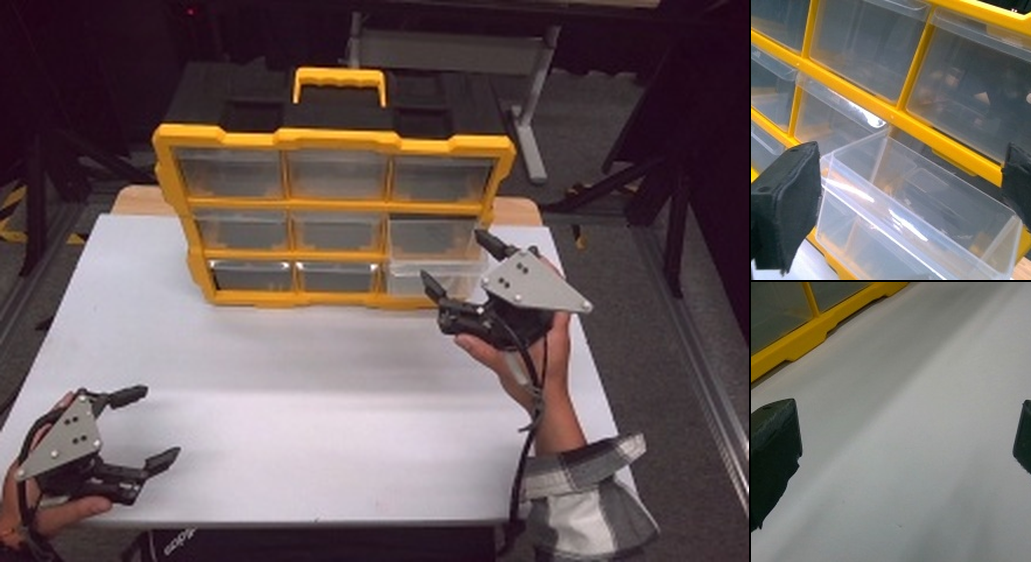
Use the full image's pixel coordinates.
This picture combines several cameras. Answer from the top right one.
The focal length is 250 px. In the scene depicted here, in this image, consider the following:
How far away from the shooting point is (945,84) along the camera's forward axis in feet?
0.623

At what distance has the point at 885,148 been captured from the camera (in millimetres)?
220

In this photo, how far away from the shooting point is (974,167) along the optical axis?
0.185m

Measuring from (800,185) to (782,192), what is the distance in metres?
0.011

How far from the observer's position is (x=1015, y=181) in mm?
92

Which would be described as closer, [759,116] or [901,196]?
[901,196]

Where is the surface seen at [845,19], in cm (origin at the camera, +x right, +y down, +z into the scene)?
(-4.1, -10.7, 22.4)

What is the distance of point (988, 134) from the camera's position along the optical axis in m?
0.182

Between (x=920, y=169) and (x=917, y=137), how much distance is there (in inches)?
1.11

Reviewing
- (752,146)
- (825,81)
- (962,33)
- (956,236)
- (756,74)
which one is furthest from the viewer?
(752,146)

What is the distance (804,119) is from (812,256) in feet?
0.546

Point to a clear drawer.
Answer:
(913, 216)

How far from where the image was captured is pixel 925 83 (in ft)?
0.648

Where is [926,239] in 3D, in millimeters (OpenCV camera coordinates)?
(18, 49, 126)

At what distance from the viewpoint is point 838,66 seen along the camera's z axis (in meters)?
0.239

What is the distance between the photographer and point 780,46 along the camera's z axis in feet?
0.889

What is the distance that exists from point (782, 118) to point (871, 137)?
0.514 feet

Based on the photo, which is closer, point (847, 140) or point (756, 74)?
point (847, 140)
